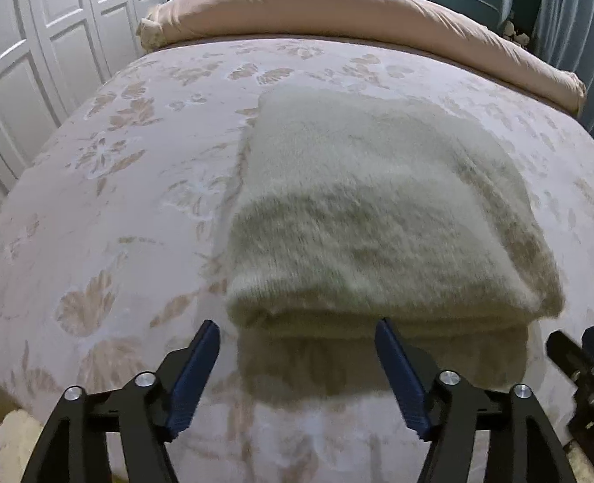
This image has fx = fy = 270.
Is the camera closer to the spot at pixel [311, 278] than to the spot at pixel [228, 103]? yep
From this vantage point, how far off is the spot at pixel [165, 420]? 58 mm
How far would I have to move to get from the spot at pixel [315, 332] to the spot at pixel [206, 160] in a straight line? 207 mm
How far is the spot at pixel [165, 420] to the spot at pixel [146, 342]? 123 mm
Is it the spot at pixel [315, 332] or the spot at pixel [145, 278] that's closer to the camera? the spot at pixel [315, 332]
